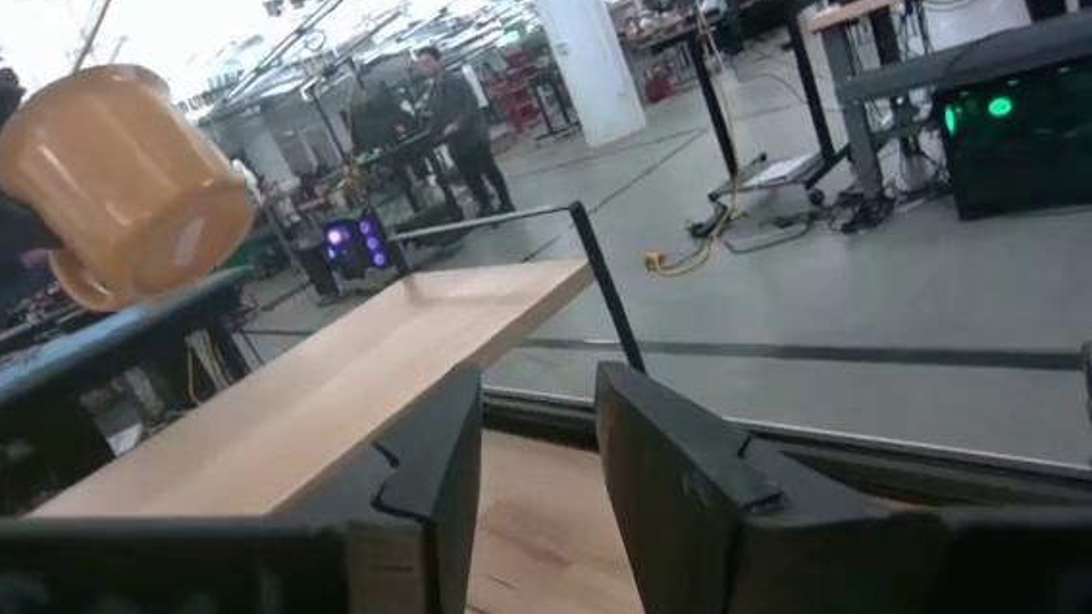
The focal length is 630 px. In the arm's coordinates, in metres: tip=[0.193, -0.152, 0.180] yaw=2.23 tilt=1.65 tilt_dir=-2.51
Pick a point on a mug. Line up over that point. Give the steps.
Mug: at (104, 160)
Going straight down, the gripper lands at: (622, 604)
Offset right in the picture ~ -0.197 m
Offset up in the picture ~ 0.245 m
Picture right, in the arm's axes = (cos(yaw), sin(yaw)) = (cos(2.23), sin(2.23)) = (-0.612, 0.790)
Picture up, in the arm's axes = (-sin(yaw), cos(yaw)) = (-0.790, -0.612)
Move = offset right * picture right + offset up * picture up = -0.197 * (-0.612, 0.790) + 0.245 * (-0.790, -0.612) = (-0.073, -0.306) m
Goal = tip + move = (0.193, -0.152) + (-0.073, -0.306) = (0.120, -0.458) m
Distance to move = sqrt((-0.073)**2 + (-0.306)**2) = 0.315 m
Lined up before moving (within 0.02 m)? 0.315 >= 0.02, so no
